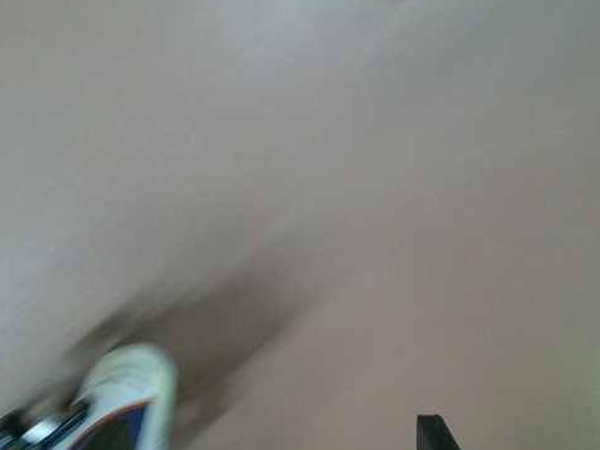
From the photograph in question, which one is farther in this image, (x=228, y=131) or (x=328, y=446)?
(x=328, y=446)

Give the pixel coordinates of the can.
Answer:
[154,438]

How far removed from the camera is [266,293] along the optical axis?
0.445m

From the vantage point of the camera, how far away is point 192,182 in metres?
0.413

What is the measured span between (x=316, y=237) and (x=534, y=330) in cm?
25.9

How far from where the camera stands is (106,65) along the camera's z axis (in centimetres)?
38.3

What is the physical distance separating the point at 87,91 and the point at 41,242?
131 millimetres

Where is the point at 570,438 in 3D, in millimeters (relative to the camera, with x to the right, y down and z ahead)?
(314, 248, 540)

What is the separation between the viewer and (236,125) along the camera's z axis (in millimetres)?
408

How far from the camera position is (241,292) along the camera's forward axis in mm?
441

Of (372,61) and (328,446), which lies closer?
(372,61)

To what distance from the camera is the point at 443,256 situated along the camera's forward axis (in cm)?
46.2

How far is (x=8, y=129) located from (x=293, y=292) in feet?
0.888

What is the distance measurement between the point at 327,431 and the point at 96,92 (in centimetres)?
38.5

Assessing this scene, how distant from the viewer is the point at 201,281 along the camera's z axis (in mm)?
434

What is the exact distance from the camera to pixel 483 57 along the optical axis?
424 millimetres

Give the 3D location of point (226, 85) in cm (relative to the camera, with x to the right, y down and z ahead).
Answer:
(-6.0, -11.3, 39.9)

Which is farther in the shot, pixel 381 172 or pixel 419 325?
pixel 419 325
